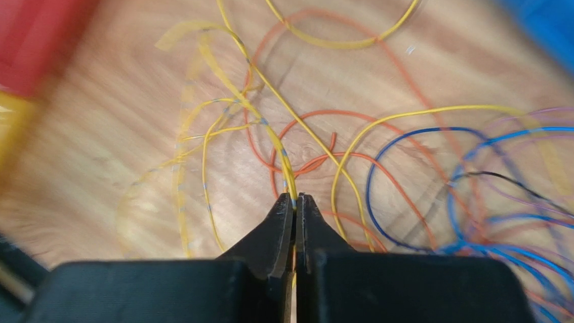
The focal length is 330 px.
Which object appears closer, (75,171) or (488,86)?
(488,86)

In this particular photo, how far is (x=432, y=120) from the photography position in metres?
0.187

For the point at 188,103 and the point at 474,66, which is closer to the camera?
the point at 474,66

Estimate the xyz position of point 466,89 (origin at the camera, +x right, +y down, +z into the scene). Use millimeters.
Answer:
(103, -41, 183)

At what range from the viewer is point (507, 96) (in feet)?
0.589

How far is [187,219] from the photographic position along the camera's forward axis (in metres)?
0.214

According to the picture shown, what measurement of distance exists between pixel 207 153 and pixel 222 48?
0.222ft

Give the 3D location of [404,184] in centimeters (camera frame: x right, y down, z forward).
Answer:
(6.9, 1.3, 19.0)

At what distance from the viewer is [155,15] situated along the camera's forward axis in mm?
216

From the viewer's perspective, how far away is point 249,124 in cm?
20.6

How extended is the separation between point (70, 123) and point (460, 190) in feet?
0.842

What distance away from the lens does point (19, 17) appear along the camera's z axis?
0.607 ft

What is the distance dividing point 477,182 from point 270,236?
0.472 feet

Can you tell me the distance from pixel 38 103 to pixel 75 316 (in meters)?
0.258

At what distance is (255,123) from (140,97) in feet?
0.265

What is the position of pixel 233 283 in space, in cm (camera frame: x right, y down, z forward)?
(-0.6, 1.3, 3.6)

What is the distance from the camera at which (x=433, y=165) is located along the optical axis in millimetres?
187

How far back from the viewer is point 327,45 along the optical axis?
197 mm

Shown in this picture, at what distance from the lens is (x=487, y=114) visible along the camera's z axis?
181 millimetres

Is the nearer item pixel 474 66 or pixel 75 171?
pixel 474 66

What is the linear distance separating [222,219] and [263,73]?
96 mm
